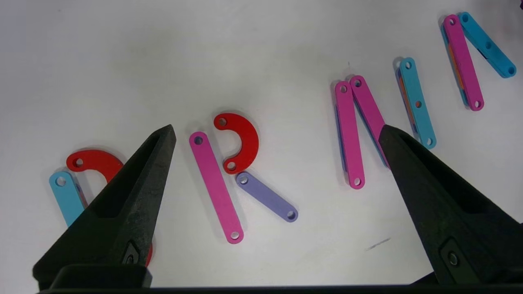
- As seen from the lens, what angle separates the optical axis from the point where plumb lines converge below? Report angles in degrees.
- Around 11°
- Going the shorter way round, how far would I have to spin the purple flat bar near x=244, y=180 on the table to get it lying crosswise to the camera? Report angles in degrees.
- Around 38°
